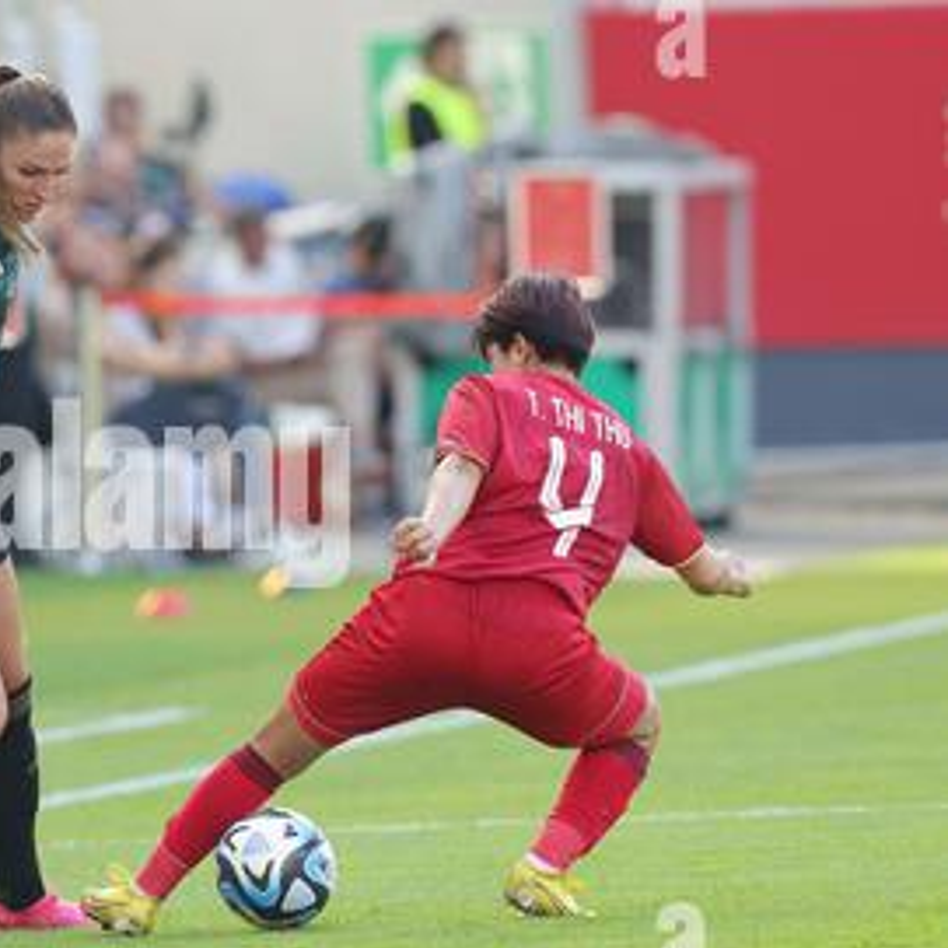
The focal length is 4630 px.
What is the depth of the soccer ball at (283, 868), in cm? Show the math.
Opposite edges: (214, 866), (337, 866)
Physical size ≈ 26.9 cm
Apparent size = 337 - 214 = 123 px
Depth = focal length × physical size / apparent size = 4630 × 26.9 / 123 = 1012.6 cm
